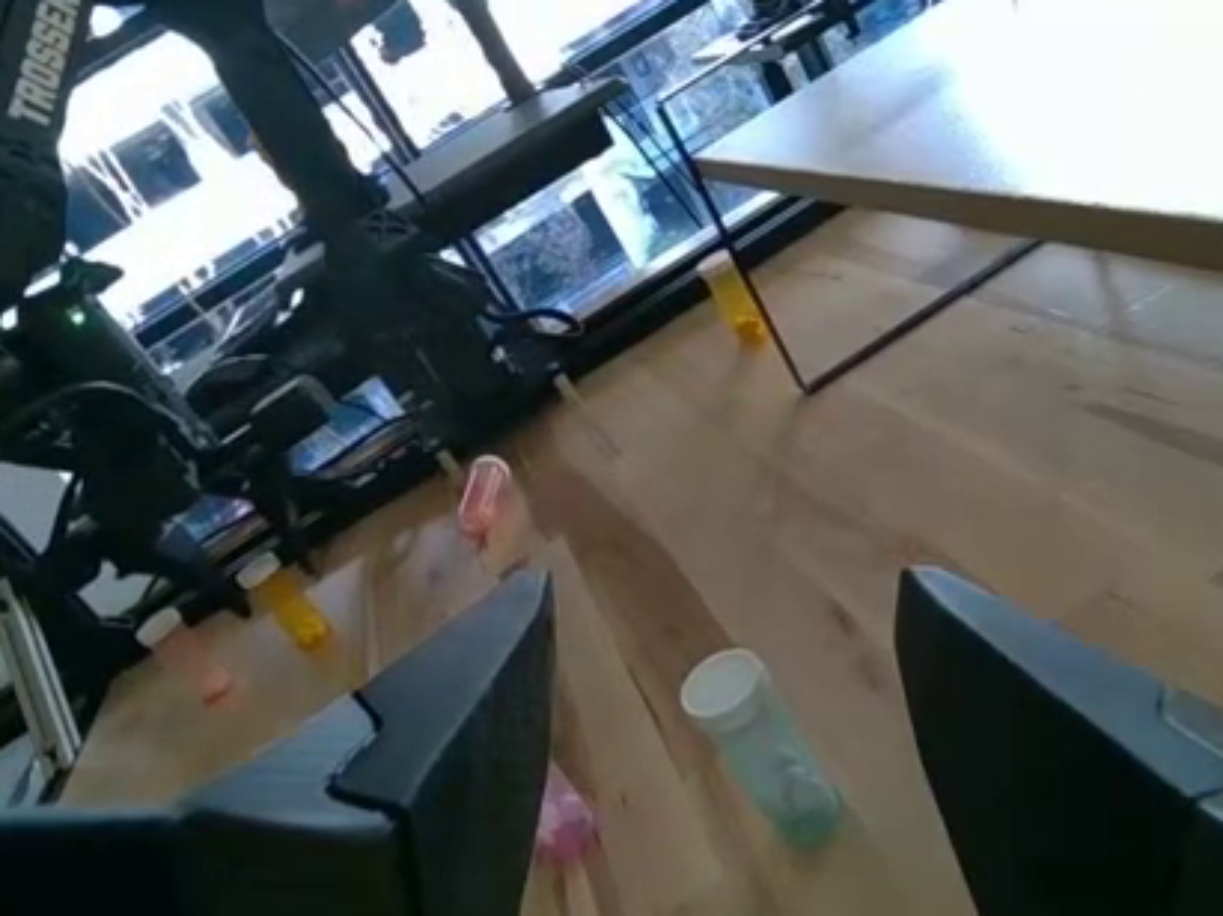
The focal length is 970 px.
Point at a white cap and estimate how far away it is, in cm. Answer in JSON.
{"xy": [727, 682], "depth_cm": 28.5}
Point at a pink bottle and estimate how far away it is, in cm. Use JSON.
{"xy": [165, 634], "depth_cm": 59.2}
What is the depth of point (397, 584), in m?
0.614
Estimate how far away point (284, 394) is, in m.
0.549
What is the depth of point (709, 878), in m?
0.309
